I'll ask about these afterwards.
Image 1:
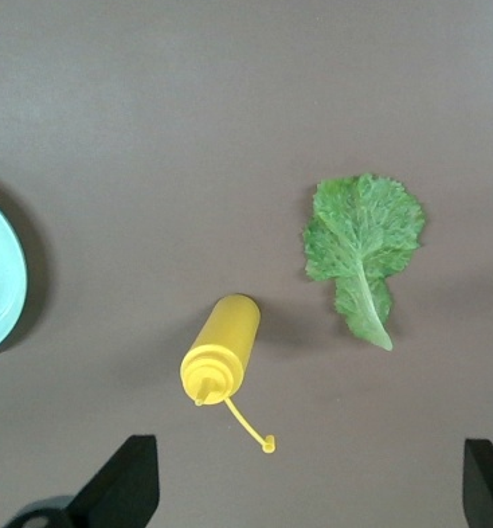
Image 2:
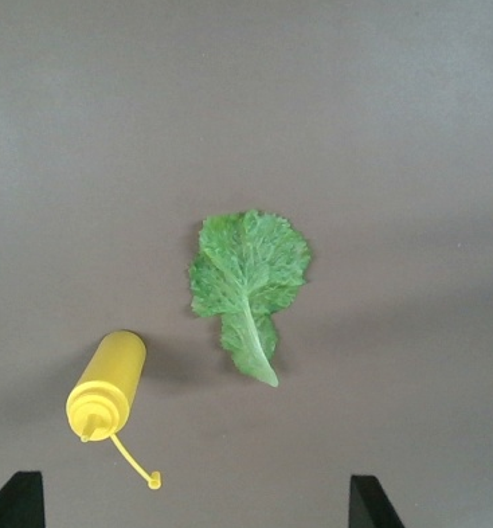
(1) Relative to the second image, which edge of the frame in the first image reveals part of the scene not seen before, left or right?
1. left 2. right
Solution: 1
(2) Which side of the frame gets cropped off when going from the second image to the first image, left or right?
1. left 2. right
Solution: 2
